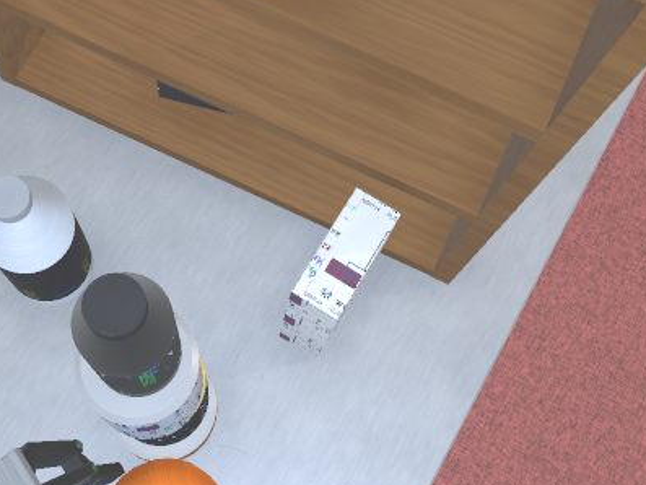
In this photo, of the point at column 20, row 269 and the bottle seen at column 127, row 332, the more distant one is the point at column 20, row 269.
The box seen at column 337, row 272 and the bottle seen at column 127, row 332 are 10.4 in apart.
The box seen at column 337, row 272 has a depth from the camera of 28.9 in.
